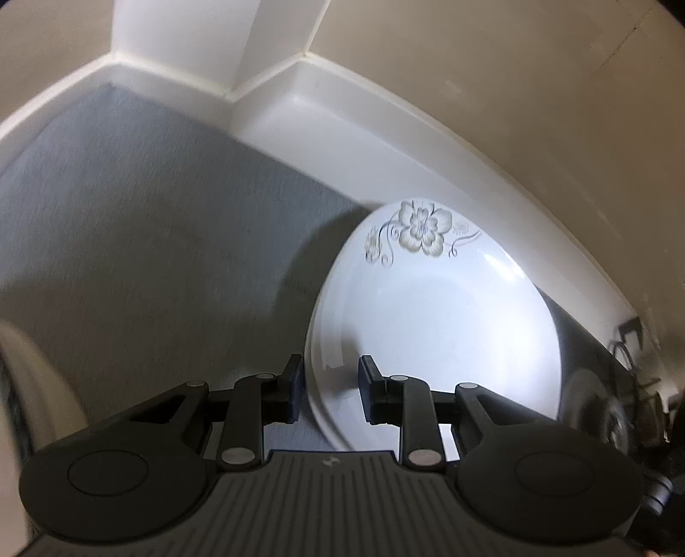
**From the camera's point of view, is pixel (245, 201) or pixel (142, 288) farther away? Tell me briefly.**
The farther one is pixel (245, 201).

**What is the depth value of pixel (409, 108), in centimetres? Tell me briefly.**
Pixel (409, 108) sits about 32.1 centimetres away.

**I need to know which is nearer the camera, pixel (421, 336) or pixel (491, 112). Tell me briefly.**
It's pixel (421, 336).

**How far apart are pixel (491, 112) and pixel (409, 108) in real space, point to point, in centimetres? Tell me briefly.**
I get 9.6 centimetres.

**distance from camera to pixel (608, 294), in centimetres? Tell me briefly.**
Maybe 41.4 centimetres.

**How far is pixel (574, 126) from where the picture was taken, in centimetres? Tell me briefly.**
Close to 26.6 centimetres.

